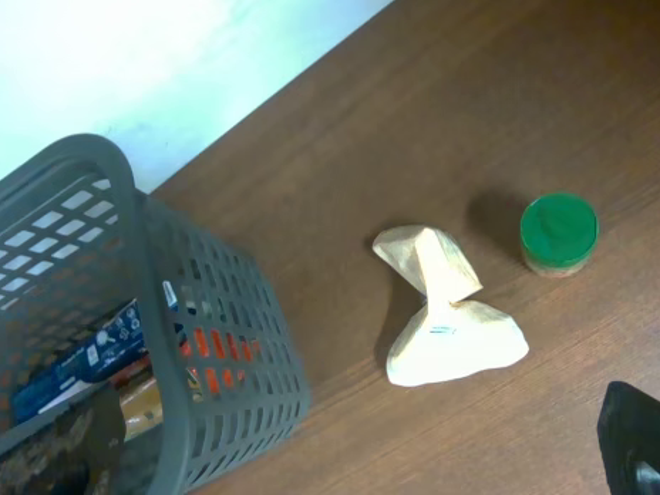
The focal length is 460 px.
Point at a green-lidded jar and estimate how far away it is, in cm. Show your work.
Position in the image: (561, 226)
Opposite edges: (521, 235), (596, 235)
Apparent size = 596 - 521 = 75 px
Physical size ~ 6.3 cm
Distance from the camera = focal length * physical size / apparent size = 460 * 6.3 / 75 = 38.6 cm
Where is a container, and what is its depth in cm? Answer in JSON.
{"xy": [64, 245], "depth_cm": 45.7}
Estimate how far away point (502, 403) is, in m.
0.469
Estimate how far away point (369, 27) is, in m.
0.646
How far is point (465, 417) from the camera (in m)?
0.477
